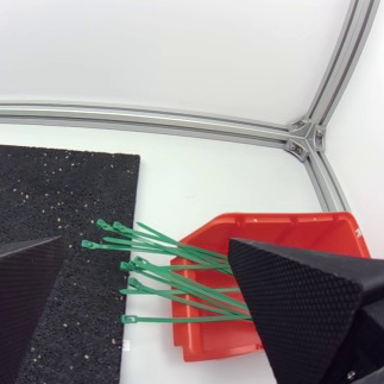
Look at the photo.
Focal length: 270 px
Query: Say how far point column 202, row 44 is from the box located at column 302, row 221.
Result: 344 millimetres
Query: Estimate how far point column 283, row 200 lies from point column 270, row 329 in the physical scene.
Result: Around 434 millimetres.
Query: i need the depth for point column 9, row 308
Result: Roughly 59 millimetres.
